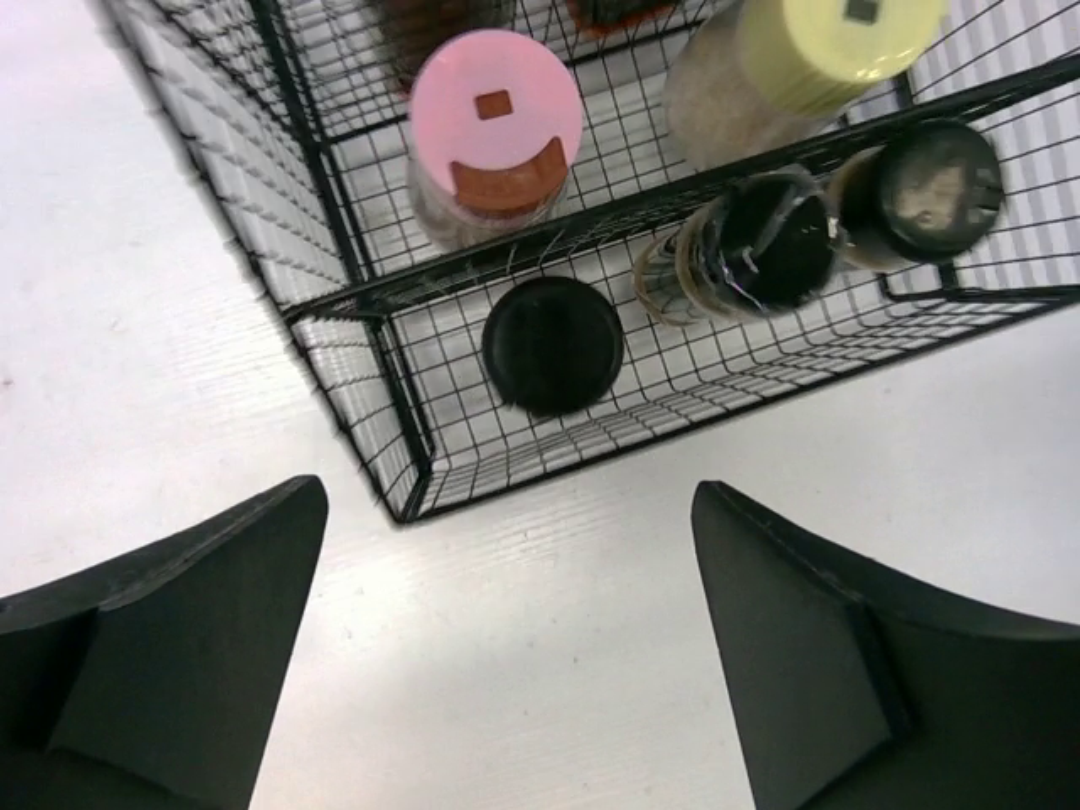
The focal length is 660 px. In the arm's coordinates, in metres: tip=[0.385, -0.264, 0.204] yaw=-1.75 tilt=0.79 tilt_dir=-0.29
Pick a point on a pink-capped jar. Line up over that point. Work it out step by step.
Pink-capped jar: pixel (496, 102)
Where the gripper would land: (485, 412)
Gap right in the image: about -0.001 m
Gap up in the image: about 0.096 m
Image right, in the arm's axes = (cos(yaw), sin(yaw)) = (cos(-1.75), sin(-1.75)) = (-0.178, -0.984)
Image up, in the arm's axes = (-sin(yaw), cos(yaw)) = (0.984, -0.178)
Move = gap right * image right + gap up * image up = -0.001 * (-0.178, -0.984) + 0.096 * (0.984, -0.178) = (0.095, -0.016) m
New position = tip + move = (0.385, -0.264) + (0.095, -0.016) = (0.480, -0.280) m
Distance to move = sqrt(0.095^2 + (-0.016)^2) = 0.096 m
Lined up to begin with (within 0.02 m)? 0.096 >= 0.02, so no
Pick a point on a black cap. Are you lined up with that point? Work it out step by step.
Black cap: pixel (552, 333)
Where the gripper would land: (485, 412)
Gap right in the image: about 0.015 m
Gap up in the image: about 0.036 m
Image right, in the arm's axes = (cos(yaw), sin(yaw)) = (cos(-1.75), sin(-1.75)) = (-0.178, -0.984)
Image up, in the arm's axes = (-sin(yaw), cos(yaw)) = (0.984, -0.178)
Move = gap right * image right + gap up * image up = 0.015 * (-0.178, -0.984) + 0.036 * (0.984, -0.178) = (0.033, -0.021) m
New position = tip + move = (0.385, -0.264) + (0.033, -0.021) = (0.418, -0.285) m
Distance to move = sqrt(0.033^2 + (-0.021)^2) = 0.039 m
Lined up (within 0.02 m)? 0.039 >= 0.02, so no
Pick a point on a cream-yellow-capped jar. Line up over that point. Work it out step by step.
Cream-yellow-capped jar: pixel (770, 68)
Where the gripper would land: (485, 412)
Gap right in the image: about 0.081 m
Gap up in the image: about 0.115 m
Image right, in the arm's axes = (cos(yaw), sin(yaw)) = (cos(-1.75), sin(-1.75)) = (-0.178, -0.984)
Image up, in the arm's axes = (-sin(yaw), cos(yaw)) = (0.984, -0.178)
Move = gap right * image right + gap up * image up = 0.081 * (-0.178, -0.984) + 0.115 * (0.984, -0.178) = (0.099, -0.100) m
New position = tip + move = (0.385, -0.264) + (0.099, -0.100) = (0.484, -0.364) m
Distance to move = sqrt(0.099^2 + (-0.100)^2) = 0.141 m
Lined up to begin with (within 0.02 m)? 0.141 >= 0.02, so no
